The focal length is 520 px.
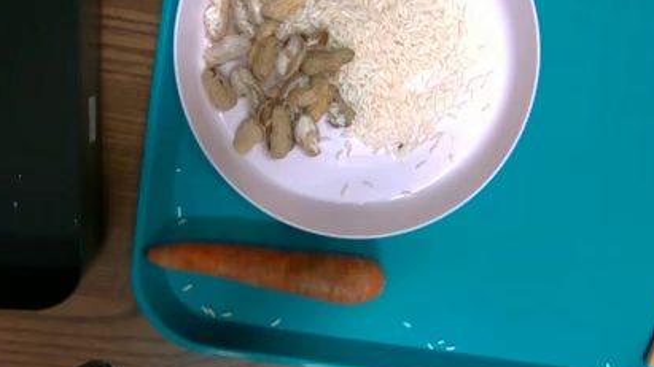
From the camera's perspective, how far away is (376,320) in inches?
12.09

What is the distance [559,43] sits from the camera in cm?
28.4

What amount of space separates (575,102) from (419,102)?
0.093 metres

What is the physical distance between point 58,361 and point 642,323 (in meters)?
0.359

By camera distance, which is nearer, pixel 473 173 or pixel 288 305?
pixel 473 173

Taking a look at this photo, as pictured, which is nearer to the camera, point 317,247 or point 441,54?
point 441,54

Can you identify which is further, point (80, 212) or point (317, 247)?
point (317, 247)

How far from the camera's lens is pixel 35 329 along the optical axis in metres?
0.305

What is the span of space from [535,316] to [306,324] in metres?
0.142

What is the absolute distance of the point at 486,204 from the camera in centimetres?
29.7

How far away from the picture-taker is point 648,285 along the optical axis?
308mm

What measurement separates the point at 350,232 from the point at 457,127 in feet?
0.274

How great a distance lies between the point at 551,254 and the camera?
304 millimetres

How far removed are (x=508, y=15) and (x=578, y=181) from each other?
107 mm

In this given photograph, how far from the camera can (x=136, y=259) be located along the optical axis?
0.917ft

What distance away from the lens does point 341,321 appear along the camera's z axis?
30.7cm

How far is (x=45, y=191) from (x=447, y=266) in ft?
0.749

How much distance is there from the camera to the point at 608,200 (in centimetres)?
30.0

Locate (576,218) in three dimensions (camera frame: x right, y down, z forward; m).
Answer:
(0.151, 0.021, 0.301)

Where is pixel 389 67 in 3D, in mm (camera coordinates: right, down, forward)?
(33, -61, 274)

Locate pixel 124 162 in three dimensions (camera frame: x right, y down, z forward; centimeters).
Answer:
(-10.9, -1.1, 29.1)
